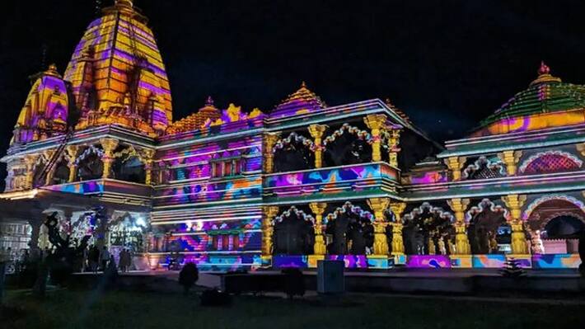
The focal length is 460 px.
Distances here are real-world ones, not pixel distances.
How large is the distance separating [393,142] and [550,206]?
9.98 metres

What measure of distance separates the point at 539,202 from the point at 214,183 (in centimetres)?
1807

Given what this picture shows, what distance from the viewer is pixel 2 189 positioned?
47.7 m

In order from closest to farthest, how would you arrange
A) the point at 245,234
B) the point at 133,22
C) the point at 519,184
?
the point at 519,184
the point at 245,234
the point at 133,22

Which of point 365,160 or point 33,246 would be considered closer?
point 33,246

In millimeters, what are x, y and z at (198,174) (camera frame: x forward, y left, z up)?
(29969, 6154, -651)

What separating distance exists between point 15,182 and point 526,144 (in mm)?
35524

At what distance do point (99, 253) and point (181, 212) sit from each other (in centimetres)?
653

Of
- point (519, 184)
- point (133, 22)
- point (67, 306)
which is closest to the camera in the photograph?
point (67, 306)

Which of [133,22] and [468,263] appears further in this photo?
[133,22]

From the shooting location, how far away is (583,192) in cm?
2131

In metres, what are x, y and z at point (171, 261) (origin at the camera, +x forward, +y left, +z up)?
(28.31, 7.50, -6.04)

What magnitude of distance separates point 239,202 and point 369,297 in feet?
46.0

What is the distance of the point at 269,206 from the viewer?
26.6 m

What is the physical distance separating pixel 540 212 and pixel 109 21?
122 feet

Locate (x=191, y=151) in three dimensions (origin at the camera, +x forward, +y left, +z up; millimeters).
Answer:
(30234, 6700, 875)

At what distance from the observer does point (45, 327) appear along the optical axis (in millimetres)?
9922

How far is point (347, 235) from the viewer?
30.3m

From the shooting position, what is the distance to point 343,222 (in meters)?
29.1

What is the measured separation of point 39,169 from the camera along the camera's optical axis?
33.9 meters

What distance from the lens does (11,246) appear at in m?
28.3

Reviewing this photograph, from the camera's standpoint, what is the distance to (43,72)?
37.6 metres

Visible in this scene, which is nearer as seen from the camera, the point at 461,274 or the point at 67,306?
the point at 67,306
